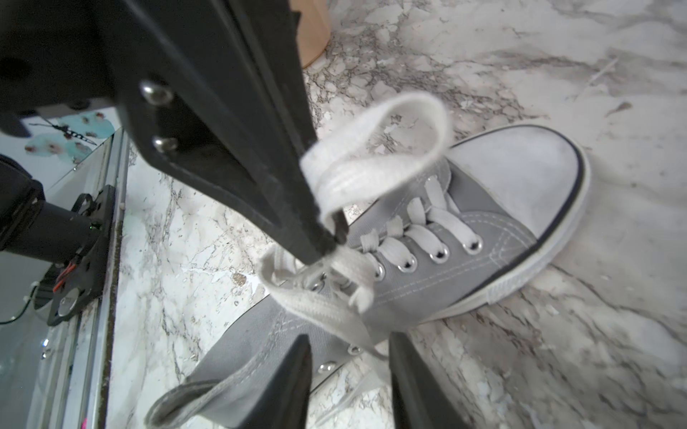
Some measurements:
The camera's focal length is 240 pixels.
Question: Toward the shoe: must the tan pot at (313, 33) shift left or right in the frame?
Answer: right

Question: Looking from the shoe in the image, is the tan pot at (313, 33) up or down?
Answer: up

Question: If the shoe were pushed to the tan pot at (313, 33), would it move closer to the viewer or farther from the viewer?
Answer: farther

